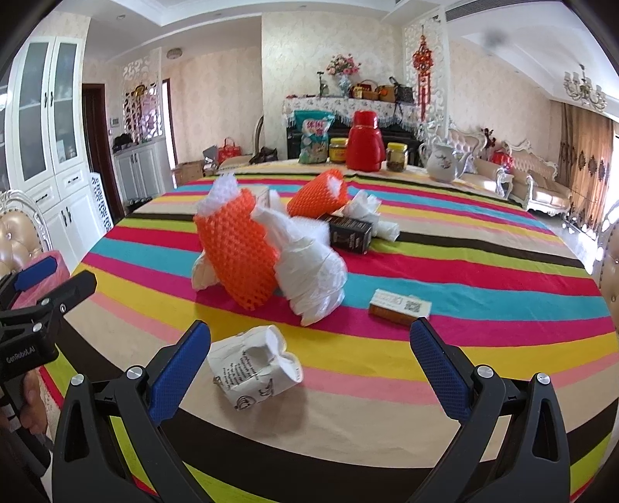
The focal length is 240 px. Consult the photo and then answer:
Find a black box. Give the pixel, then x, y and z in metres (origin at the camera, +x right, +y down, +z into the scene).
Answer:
(350, 234), at (0.058, -0.032, 0.352)

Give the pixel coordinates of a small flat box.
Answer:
(400, 305)

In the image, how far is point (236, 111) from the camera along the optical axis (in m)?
3.409

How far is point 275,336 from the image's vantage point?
17.4cm

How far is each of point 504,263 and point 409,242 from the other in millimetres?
189

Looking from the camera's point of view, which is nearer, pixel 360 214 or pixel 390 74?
pixel 360 214

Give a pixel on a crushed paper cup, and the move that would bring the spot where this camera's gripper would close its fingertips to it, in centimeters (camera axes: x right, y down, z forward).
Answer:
(253,367), offset (-4.2, 4.3, 2.4)

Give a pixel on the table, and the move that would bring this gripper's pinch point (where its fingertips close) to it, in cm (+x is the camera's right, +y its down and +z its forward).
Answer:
(142, 277), offset (-27.1, -0.2, 18.0)

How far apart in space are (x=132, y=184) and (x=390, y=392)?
12.387 feet

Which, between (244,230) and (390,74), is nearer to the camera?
(244,230)

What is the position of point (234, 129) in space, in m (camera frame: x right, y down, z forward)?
(-1.339, -2.193, 3.569)

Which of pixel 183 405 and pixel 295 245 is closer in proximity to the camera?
pixel 183 405

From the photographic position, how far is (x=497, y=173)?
7.299 ft

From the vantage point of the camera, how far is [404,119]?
7.437ft

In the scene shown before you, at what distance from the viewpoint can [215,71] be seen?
2948 millimetres

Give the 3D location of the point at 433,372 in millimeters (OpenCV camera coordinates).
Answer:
(52, 49, 83)

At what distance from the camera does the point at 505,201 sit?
2.132 feet

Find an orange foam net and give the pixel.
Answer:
(238, 251)

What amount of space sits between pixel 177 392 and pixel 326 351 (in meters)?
0.161

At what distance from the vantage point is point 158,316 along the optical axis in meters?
0.243

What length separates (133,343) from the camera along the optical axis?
203 mm

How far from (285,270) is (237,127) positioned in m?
4.190
